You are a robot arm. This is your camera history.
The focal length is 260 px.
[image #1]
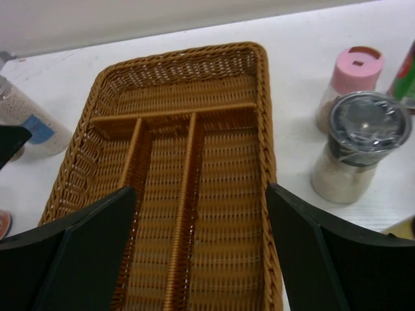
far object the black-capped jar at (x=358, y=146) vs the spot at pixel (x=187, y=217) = The spot at pixel (x=187, y=217).
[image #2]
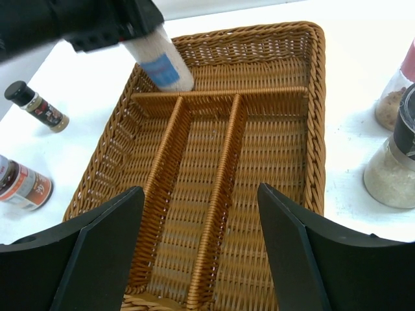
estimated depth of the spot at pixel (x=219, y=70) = 17 inches.
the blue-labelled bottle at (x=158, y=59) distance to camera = 13 inches.
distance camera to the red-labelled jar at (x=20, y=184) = 15 inches.
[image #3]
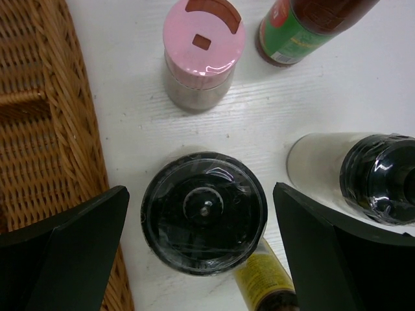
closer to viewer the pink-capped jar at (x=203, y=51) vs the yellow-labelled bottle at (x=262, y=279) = The pink-capped jar.
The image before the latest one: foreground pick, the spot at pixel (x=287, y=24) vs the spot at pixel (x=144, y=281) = The spot at pixel (x=144, y=281).
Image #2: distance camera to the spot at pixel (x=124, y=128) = 15 inches.
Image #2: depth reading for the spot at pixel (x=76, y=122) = 20 inches.
